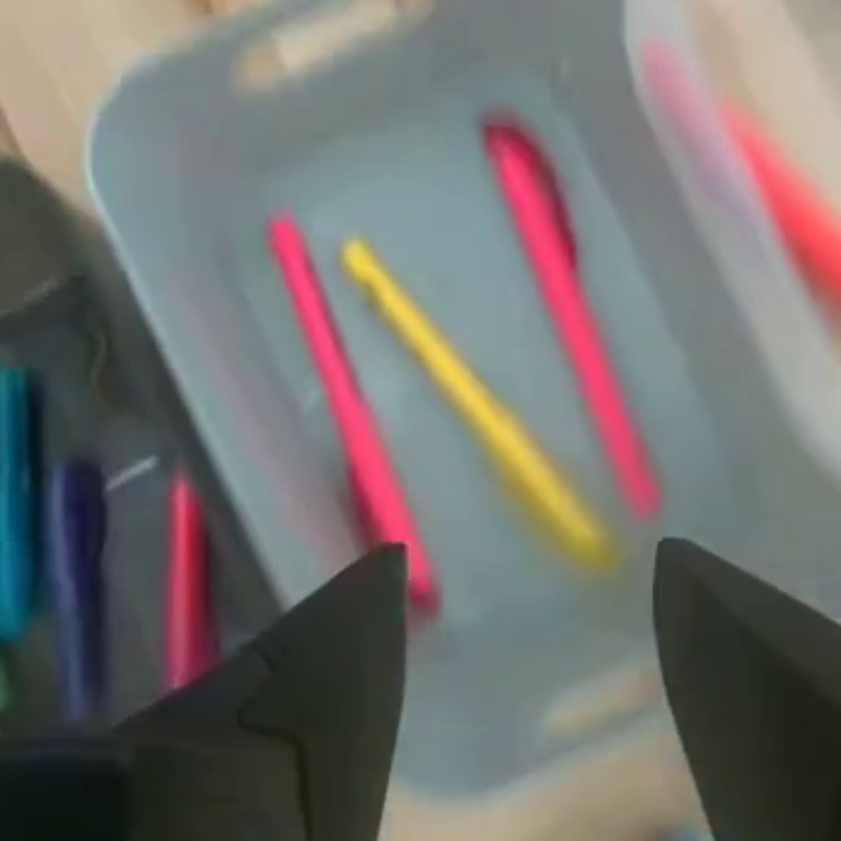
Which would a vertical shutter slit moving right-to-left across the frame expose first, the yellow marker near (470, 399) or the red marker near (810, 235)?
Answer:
the red marker
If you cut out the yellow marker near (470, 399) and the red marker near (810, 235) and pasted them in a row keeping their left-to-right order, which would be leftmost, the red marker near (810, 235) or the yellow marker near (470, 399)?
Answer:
the yellow marker
